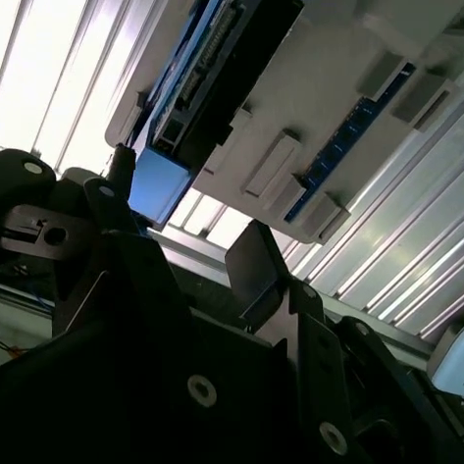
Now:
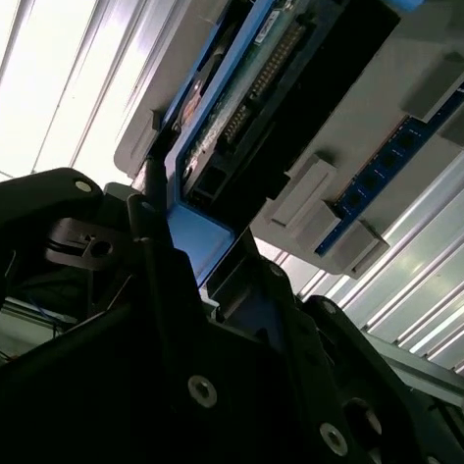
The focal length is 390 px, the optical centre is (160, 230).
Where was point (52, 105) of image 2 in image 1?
[50, 88]
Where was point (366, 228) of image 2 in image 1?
[331, 199]
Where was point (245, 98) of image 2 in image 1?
[196, 66]
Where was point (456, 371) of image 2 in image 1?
[421, 337]
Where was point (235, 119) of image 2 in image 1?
[189, 81]
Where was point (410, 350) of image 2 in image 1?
[379, 317]
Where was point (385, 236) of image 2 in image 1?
[349, 209]
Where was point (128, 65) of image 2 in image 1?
[116, 52]
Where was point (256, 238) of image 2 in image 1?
[232, 208]
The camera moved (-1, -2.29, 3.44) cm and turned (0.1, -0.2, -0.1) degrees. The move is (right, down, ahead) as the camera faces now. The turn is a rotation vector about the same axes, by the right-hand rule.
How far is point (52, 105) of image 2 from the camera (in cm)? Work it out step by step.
Same point in image 1: (50, 88)
Lens distortion: small
With the camera's turn undone = (50, 88) rotated by (-0.1, 0.2, 0.1) degrees = (52, 89)
Shift in y = 89 - 105 = -16 px
Pixels from centre = 89 - 230 = -141 px
Depth = (focal length * move down - pixels from centre * move ahead) / shift = (390 * (-2.29) - (-141) * 3.44) / (-16) = (-893.1 - (-485.04)) / (-16) = -408.06 / (-16) = 25.5 cm
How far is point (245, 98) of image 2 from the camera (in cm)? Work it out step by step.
Same point in image 1: (196, 66)
Lens distortion: small
With the camera's turn undone = (196, 66) rotated by (-0.1, 0.2, 0.1) degrees = (198, 67)
Shift in x = 198 - 245 = -47 px
Pixels from centre = 198 - 160 = 38 px
Depth = (focal length * move right - pixels from centre * move ahead) / shift = (390 * (-1) - 38 * 3.44) / (-47) = (-390 - 130.72) / (-47) = -520.72 / (-47) = 11.1 cm
